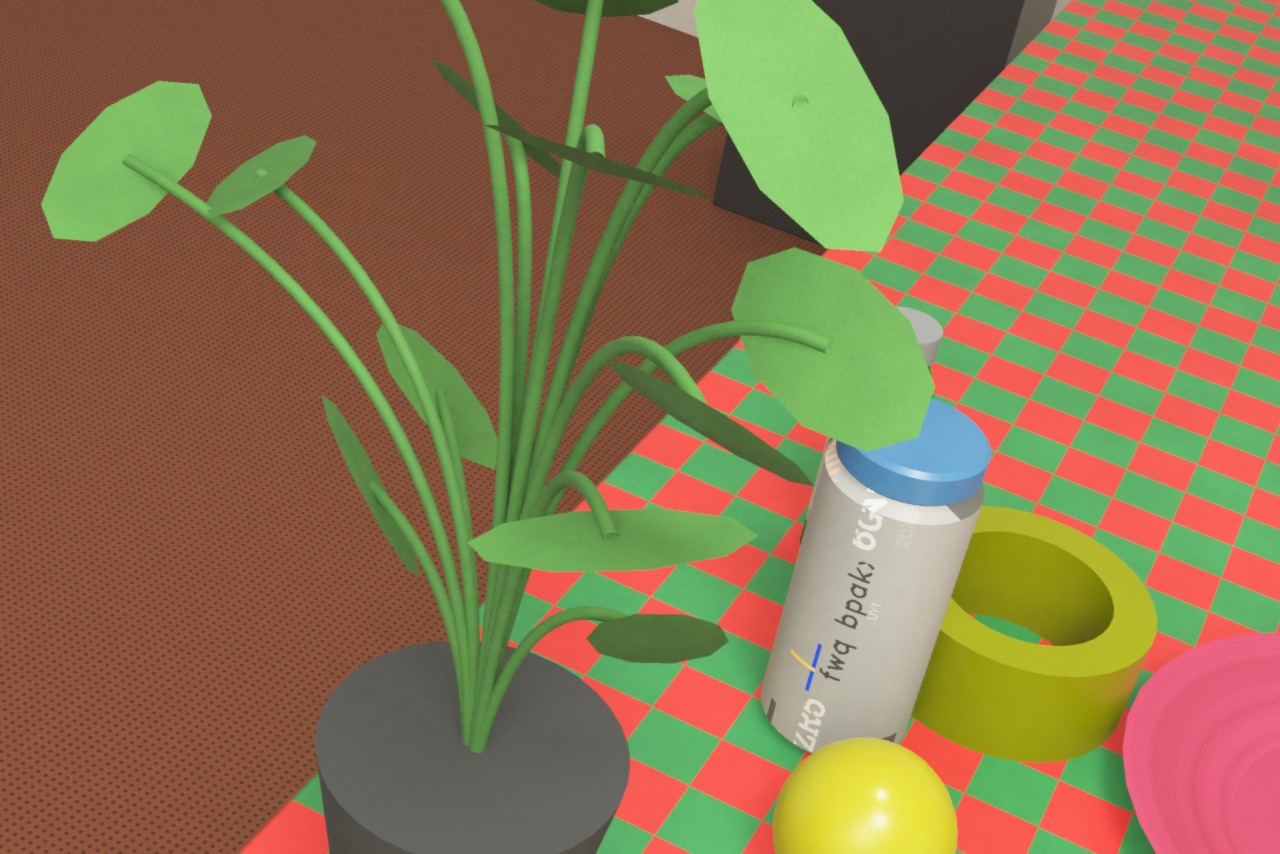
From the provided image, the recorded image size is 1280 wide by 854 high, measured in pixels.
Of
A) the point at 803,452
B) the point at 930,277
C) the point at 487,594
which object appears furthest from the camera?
the point at 930,277

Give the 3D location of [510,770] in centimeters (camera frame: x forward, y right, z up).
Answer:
(58.6, -4.1, -10.9)

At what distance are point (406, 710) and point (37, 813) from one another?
3.763ft

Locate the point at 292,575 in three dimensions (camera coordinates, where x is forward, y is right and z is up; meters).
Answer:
(1.946, -0.366, -0.156)

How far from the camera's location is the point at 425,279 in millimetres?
2496

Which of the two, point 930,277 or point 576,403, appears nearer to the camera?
point 576,403

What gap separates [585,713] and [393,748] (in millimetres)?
67

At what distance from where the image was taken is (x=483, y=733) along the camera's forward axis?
1.917ft

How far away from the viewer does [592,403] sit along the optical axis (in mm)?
2313

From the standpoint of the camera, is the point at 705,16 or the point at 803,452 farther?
the point at 803,452

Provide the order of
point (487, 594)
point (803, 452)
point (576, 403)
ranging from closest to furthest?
point (576, 403) < point (487, 594) < point (803, 452)

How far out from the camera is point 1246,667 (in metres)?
0.819

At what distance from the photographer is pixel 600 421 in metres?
0.505

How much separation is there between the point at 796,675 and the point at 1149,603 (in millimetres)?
170

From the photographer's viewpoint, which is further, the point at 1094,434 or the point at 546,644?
the point at 1094,434

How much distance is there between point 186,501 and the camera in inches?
79.44

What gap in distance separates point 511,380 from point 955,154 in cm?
81.7

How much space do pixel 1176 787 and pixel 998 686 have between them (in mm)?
84

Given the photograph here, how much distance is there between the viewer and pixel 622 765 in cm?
59.6

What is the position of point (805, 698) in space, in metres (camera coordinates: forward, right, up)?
(0.731, 0.065, -0.107)

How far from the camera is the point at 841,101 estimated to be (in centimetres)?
38.7

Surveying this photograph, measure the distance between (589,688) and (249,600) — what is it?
1338mm

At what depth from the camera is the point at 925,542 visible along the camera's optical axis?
0.680 m
